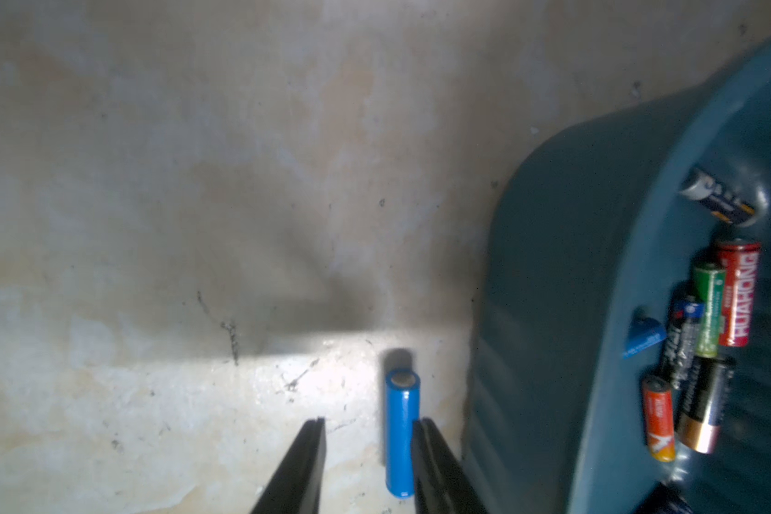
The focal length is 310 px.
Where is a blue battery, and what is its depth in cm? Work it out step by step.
Location: (399, 430)
Endpoints: (402, 368), (402, 499)
Size in pixels = 499 - 368 = 131 px
Physical size: about 5.0 cm
Distance = focal length * physical size / size in pixels = 310 * 5.0 / 131 = 11.8 cm
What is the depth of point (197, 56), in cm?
9.1
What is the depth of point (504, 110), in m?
0.112
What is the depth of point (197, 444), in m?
0.117
